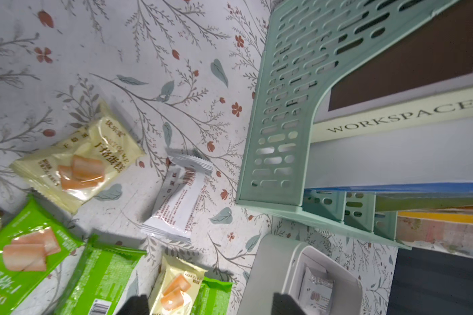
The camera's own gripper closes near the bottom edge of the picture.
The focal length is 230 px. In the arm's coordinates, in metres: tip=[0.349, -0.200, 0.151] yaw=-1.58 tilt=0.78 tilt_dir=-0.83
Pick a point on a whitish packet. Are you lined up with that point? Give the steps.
Whitish packet: at (170, 223)
Going straight down, the gripper lands at: (122, 245)
Error right in the picture ≈ 0.042 m
Error up in the picture ≈ 0.015 m
Picture right, in the arm's axes = (cos(yaw), sin(yaw)) = (cos(-1.58), sin(-1.58)) = (-0.009, -1.000)
Picture up, in the arm's axes = (-sin(yaw), cos(yaw)) = (1.000, -0.009)
Move = error right * picture right + error up * picture up = 0.042 * (-0.009, -1.000) + 0.015 * (1.000, -0.009) = (0.015, -0.042) m
Goal = tip + move = (0.349, -0.200) + (0.015, -0.042) = (0.364, -0.242) m
Length of the move = sqrt(0.015^2 + (-0.042)^2) = 0.045 m
Lined up (within 0.02 m)? 0.045 >= 0.02, so no
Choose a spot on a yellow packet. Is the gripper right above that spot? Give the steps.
Yellow packet: at (177, 287)
Going straight down, the gripper lands at: (122, 245)
Error right in the picture ≈ 0.048 m
Error up in the picture ≈ -0.043 m
Picture right, in the arm's axes = (cos(yaw), sin(yaw)) = (cos(-1.58), sin(-1.58)) = (-0.009, -1.000)
Picture up, in the arm's axes = (-sin(yaw), cos(yaw)) = (1.000, -0.009)
Move = error right * picture right + error up * picture up = 0.048 * (-0.009, -1.000) + (-0.043) * (1.000, -0.009) = (-0.043, -0.048) m
Goal = tip + move = (0.349, -0.200) + (-0.043, -0.048) = (0.306, -0.248) m
Length of the move = sqrt((-0.043)^2 + (-0.048)^2) = 0.064 m
Lined up (within 0.02 m)? 0.064 >= 0.02, so no
